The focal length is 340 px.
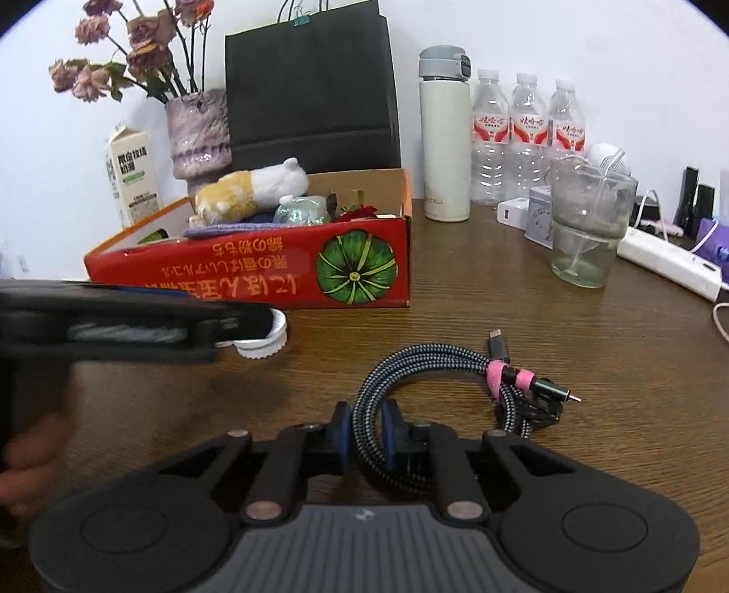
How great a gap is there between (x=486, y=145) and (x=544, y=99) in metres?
0.14

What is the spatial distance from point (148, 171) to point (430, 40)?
0.50 metres

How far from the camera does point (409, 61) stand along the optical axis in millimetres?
456

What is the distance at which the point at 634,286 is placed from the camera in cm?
26.8

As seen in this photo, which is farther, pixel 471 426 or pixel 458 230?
pixel 458 230

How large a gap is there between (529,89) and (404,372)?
0.50 metres

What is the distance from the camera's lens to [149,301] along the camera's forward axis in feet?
0.35

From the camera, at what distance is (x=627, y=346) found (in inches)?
7.67

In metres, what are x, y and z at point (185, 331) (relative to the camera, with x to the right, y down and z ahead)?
(-0.069, 0.012, 0.118)

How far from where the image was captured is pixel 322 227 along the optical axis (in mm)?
228

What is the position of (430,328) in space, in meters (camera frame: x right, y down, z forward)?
(0.045, 0.022, 0.233)

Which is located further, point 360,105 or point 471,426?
point 360,105

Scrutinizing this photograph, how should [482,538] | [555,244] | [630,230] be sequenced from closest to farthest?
1. [482,538]
2. [555,244]
3. [630,230]

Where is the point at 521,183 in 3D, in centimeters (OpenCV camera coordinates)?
(24.6, -18.4, 48.1)

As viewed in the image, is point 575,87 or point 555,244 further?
point 575,87

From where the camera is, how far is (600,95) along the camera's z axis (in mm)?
398

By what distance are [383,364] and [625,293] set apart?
0.851 ft

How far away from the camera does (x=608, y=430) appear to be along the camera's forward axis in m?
0.14

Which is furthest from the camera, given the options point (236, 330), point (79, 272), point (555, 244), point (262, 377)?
point (79, 272)

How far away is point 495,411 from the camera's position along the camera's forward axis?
15.7 centimetres

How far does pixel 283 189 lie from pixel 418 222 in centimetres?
17.6

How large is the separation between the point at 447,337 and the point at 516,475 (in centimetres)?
16.4

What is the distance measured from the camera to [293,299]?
26.1cm
